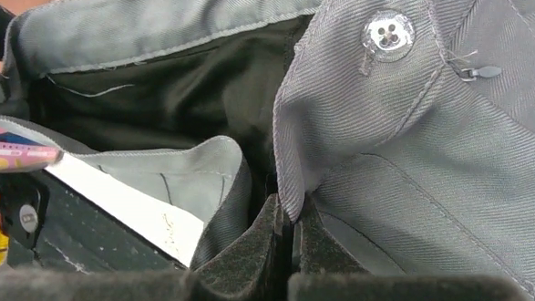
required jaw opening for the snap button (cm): 1.4
